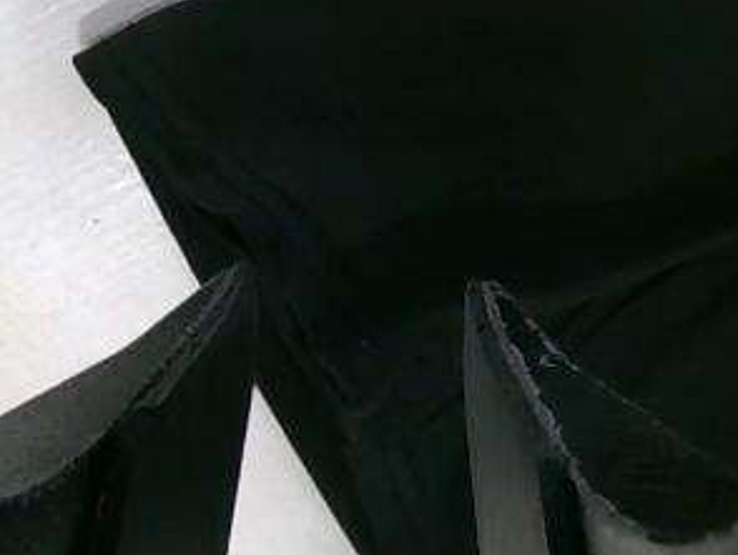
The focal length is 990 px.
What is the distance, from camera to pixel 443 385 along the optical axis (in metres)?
0.273

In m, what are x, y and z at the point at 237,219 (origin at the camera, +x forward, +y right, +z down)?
(0.240, -0.032, -0.014)

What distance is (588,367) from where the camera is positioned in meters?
0.280

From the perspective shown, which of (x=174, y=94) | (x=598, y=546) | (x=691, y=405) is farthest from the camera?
(x=691, y=405)

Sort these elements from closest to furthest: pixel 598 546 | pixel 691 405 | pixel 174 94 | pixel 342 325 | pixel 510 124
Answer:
pixel 598 546, pixel 174 94, pixel 510 124, pixel 342 325, pixel 691 405

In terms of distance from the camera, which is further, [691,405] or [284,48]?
[691,405]

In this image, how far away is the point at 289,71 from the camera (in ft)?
0.721

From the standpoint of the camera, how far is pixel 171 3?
214 millimetres

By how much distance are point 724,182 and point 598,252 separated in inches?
1.46

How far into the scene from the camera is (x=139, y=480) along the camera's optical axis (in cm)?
8.8

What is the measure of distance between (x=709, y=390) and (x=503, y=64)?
12.3cm

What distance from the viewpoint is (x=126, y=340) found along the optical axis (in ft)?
0.849

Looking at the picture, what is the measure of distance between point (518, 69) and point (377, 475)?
123mm

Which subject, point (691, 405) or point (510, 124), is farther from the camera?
point (691, 405)

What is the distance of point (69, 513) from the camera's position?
72 mm

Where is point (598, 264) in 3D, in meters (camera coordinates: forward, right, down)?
(0.259, 0.061, -0.004)

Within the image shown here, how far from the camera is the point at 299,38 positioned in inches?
8.51

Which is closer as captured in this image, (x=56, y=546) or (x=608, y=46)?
(x=56, y=546)

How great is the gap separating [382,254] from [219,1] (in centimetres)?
7.7

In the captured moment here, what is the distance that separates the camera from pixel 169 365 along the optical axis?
106 mm

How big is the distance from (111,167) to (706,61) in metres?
0.146

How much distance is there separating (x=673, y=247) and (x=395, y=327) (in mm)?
76

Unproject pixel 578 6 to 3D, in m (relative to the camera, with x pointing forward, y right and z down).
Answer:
(0.223, 0.049, -0.063)
